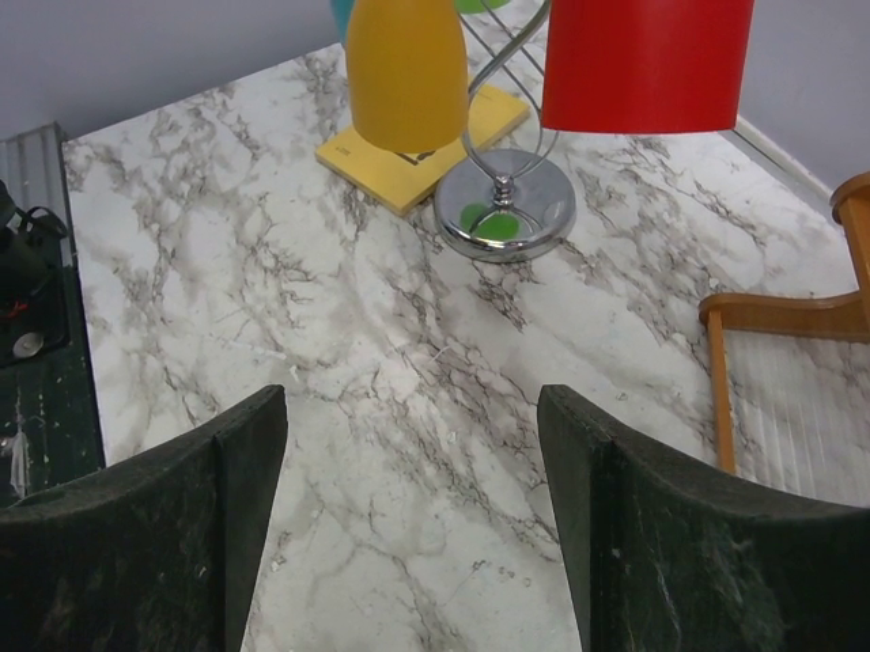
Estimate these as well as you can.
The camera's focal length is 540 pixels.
what's the side-to-side gap from the fingers to the red bowl at <645, 61>
Measure in mm.
Answer:
Close to 86 mm right.
how far is the red bowl at <645, 61> in front of gripper along the direction its pointing
Measure in mm.
Answer:
121 mm or so.
